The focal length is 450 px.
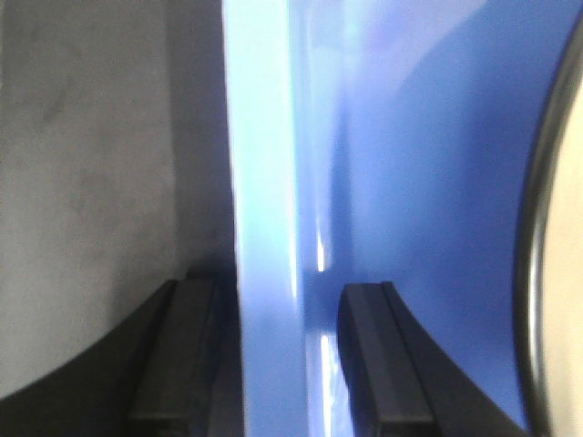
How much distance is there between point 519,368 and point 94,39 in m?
0.126

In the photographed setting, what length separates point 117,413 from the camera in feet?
0.234

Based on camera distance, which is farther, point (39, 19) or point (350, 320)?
point (39, 19)

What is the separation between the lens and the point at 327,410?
13.1cm

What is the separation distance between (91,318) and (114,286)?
11 mm

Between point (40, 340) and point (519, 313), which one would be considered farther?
point (40, 340)

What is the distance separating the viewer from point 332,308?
12.7 centimetres

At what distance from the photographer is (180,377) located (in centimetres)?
8.2

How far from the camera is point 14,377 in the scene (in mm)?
127

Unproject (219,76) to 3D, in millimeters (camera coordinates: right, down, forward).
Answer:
(-17, -34, 125)

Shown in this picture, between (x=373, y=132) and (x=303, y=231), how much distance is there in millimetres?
35

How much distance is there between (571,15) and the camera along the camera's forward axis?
0.120m

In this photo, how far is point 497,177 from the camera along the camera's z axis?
0.416 ft

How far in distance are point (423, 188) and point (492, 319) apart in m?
0.042

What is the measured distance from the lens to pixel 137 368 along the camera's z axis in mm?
81

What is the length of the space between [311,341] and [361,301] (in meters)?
0.030

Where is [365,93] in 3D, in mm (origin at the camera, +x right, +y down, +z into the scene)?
(24, -30, 127)

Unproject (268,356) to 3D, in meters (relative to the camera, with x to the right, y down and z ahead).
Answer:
(-0.003, 0.035, 0.100)

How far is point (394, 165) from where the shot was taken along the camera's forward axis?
128 millimetres

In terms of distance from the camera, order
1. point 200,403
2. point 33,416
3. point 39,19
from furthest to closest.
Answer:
point 39,19 → point 200,403 → point 33,416

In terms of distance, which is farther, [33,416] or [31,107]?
[31,107]

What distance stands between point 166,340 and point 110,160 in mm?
57

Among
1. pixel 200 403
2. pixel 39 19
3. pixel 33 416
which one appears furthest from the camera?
pixel 39 19
